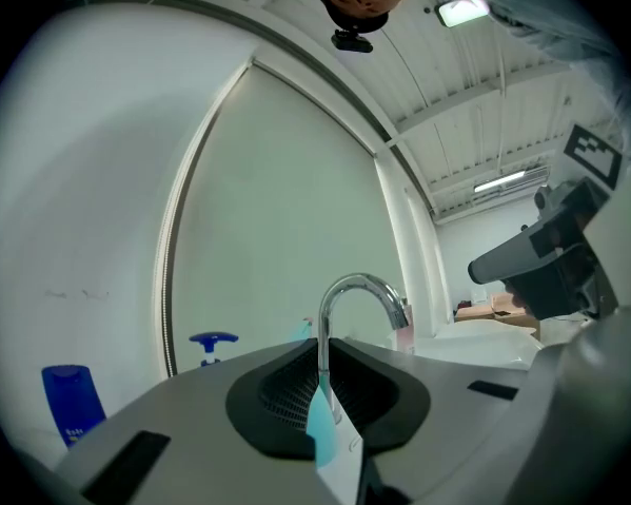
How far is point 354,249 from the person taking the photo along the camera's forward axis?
0.800 metres

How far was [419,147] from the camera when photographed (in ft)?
5.920

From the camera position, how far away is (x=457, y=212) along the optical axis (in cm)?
310.6

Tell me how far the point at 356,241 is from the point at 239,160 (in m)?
0.655

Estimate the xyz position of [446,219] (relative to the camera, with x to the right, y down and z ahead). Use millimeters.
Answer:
(3315, -871, 3308)

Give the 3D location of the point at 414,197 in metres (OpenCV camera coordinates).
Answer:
(1.593, -0.907, 2.250)

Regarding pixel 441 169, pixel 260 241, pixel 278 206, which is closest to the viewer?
pixel 260 241

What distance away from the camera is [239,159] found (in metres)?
0.486

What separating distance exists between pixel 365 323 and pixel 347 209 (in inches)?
23.96

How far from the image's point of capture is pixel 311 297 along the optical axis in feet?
1.721

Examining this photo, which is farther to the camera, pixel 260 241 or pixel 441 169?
pixel 441 169

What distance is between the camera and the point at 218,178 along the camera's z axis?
42.0 centimetres

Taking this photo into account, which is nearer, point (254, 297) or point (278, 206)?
point (254, 297)

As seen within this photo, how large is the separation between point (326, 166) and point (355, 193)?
280 mm

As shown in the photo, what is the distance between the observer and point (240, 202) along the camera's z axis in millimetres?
451

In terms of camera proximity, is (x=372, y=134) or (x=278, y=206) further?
(x=372, y=134)

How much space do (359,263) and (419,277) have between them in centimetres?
78.5

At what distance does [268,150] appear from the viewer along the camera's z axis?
0.586 m

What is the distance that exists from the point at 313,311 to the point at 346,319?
178mm

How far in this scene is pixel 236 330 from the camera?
1.132 feet

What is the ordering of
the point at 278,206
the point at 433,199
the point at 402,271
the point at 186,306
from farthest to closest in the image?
the point at 433,199 → the point at 402,271 → the point at 278,206 → the point at 186,306

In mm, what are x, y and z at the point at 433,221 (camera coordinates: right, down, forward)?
(2980, -807, 3425)

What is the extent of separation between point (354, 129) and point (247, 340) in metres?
1.839
